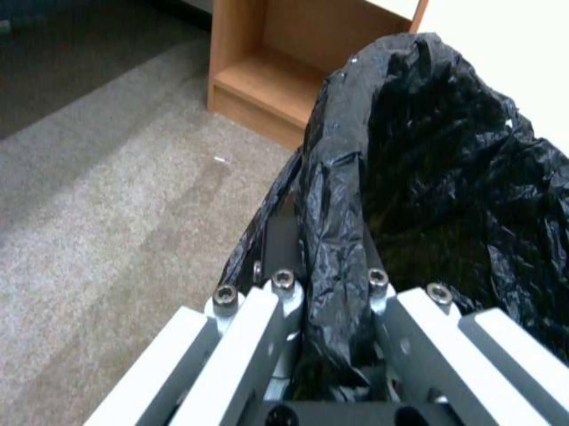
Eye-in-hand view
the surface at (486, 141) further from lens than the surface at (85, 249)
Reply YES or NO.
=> NO.
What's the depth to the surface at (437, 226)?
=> Approximately 218 millimeters.
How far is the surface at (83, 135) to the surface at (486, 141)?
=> Approximately 642 millimeters.
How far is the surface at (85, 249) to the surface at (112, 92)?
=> Approximately 369 millimeters.
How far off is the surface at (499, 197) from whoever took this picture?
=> Approximately 202 millimeters.
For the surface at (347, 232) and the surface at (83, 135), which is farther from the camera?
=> The surface at (83, 135).
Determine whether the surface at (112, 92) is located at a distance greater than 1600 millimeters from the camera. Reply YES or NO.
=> NO.
